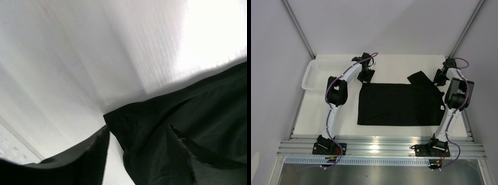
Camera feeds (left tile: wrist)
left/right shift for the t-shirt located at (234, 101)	9.0 cm right
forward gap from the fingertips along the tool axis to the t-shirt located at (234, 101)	2.2 cm
